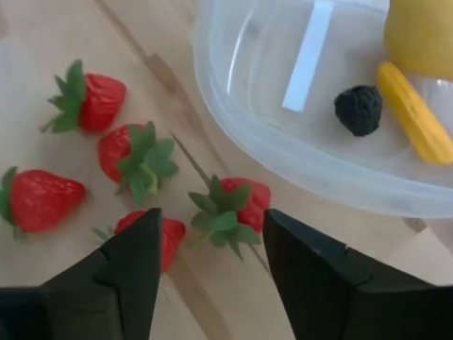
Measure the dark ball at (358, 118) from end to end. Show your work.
True span ~ 2.7 cm
Edge pixels: (358, 86), (358, 136)
Span in pixels = 136 - 86 = 50 px
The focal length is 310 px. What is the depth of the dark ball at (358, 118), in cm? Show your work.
Distance from the camera = focal length * true span / span in pixels = 310 * 2.7 / 50 = 16.7 cm
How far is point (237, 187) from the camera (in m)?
0.142
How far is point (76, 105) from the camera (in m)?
0.156
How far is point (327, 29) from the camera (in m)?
0.197
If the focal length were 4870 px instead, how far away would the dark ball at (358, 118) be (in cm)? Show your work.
Distance from the camera = focal length * true span / span in pixels = 4870 * 2.7 / 50 = 263.0 cm
